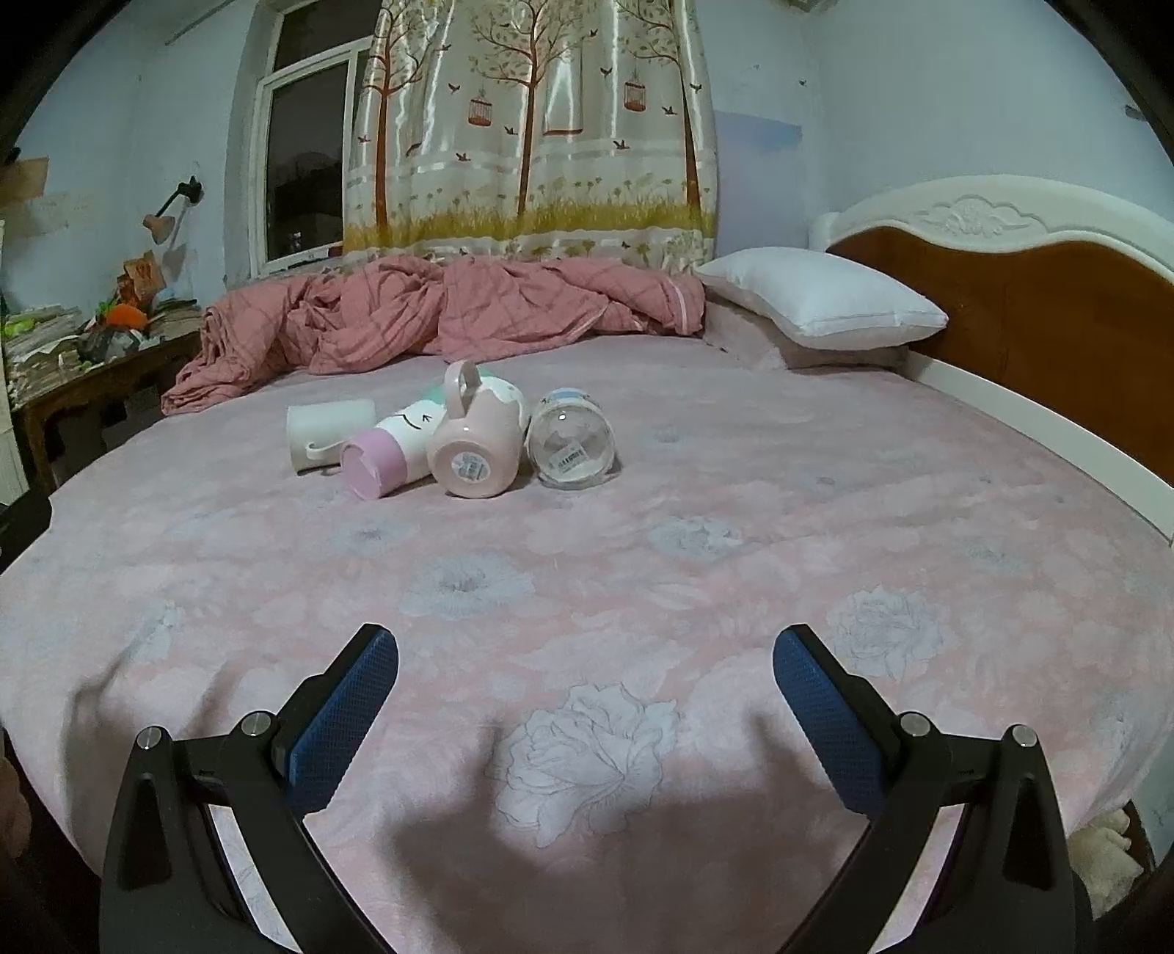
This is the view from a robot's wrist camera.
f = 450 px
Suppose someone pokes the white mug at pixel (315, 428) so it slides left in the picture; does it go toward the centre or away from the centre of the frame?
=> away from the centre
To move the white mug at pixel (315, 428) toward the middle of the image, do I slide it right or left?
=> right
